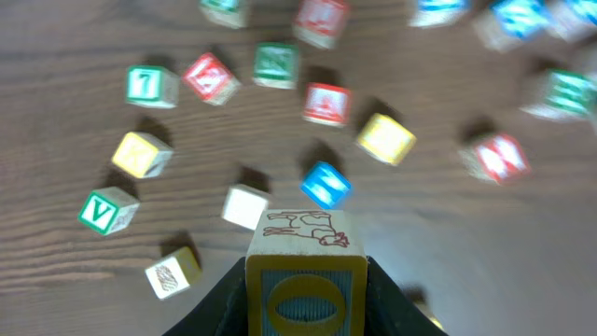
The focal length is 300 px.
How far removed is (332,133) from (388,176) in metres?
0.066

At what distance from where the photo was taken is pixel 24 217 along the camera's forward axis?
0.976 ft

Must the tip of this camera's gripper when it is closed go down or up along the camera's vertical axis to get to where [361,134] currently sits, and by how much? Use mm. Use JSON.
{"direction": "up", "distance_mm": 65}

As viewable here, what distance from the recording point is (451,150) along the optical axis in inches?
10.97

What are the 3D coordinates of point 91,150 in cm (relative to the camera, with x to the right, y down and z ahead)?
(-20.3, -1.7, 29.2)

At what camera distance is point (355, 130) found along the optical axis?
281mm

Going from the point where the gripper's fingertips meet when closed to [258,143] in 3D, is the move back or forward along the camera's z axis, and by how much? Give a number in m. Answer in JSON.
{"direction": "forward", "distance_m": 0.190}

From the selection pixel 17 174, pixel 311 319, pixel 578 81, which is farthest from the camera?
pixel 17 174

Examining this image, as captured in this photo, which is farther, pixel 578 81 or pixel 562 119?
pixel 562 119

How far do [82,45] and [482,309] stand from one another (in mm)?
457

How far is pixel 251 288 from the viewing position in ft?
0.248

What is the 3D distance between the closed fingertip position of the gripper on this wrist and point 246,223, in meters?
0.170

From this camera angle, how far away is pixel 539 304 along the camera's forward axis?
0.927ft

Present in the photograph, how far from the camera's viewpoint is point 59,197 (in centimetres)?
29.5

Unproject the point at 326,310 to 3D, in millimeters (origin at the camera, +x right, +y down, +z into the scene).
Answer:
(6, 36, 76)

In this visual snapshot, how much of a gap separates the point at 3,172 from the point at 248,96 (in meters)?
0.255

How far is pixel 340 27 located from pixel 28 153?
0.326 meters

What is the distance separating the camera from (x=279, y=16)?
0.279 metres

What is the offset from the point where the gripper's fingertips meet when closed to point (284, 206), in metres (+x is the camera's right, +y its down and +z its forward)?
(-0.015, 0.003, 0.192)

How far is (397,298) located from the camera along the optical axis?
0.070 m

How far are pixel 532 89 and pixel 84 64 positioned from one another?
1.376 feet

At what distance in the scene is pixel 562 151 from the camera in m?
0.275

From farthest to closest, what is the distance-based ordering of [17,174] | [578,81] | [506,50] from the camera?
1. [17,174]
2. [506,50]
3. [578,81]

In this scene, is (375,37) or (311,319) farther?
(375,37)

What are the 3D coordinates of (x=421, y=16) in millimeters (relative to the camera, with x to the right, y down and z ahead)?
(102, -129, 255)

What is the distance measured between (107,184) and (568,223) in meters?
0.437

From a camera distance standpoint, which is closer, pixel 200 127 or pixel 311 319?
pixel 311 319
